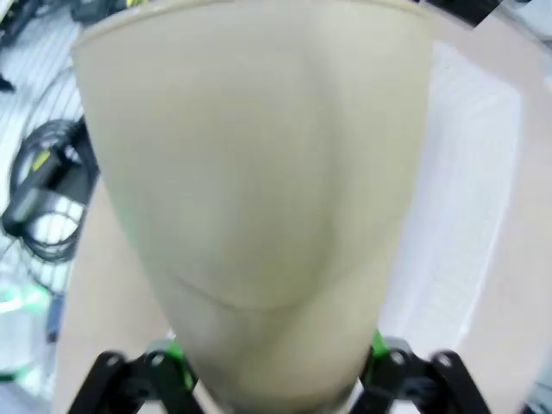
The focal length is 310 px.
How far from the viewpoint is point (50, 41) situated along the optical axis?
0.41 m

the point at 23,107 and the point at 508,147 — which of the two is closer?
the point at 508,147

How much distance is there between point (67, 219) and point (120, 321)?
0.824 ft

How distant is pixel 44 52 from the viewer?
414mm

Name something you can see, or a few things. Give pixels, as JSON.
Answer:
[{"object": "cup", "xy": [260, 216]}]

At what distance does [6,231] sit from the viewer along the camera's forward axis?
37.0 centimetres

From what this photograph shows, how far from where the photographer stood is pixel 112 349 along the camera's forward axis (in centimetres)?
27.5

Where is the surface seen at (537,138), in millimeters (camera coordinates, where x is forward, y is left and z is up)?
(278, -319, 98)

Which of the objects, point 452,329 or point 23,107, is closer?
point 452,329

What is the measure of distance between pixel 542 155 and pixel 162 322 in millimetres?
471

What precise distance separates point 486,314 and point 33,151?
674 mm

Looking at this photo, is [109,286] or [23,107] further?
[23,107]

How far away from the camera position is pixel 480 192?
277mm

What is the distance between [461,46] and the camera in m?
0.28

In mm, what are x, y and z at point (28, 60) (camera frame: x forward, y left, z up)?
(414, 487, 308)

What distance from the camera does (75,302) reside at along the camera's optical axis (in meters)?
0.28

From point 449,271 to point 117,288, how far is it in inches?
12.98

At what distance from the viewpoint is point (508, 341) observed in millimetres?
278
